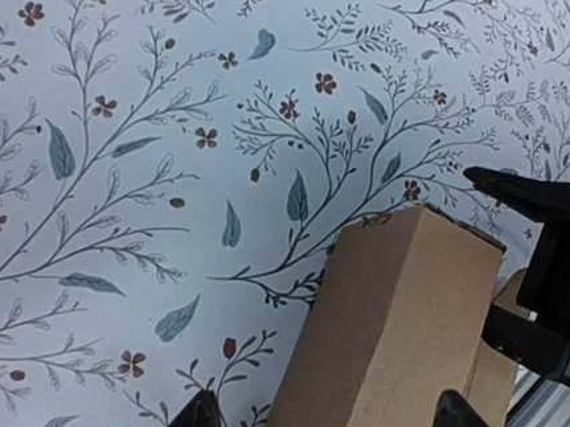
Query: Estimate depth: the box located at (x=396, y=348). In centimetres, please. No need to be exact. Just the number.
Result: 17
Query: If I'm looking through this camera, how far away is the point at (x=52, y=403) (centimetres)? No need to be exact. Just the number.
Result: 20
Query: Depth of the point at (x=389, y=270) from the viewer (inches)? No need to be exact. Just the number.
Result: 7
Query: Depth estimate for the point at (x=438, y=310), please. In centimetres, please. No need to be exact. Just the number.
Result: 18
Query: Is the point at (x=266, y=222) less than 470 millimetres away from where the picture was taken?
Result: Yes.
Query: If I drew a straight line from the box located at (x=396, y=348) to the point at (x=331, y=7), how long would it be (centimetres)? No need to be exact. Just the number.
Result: 25
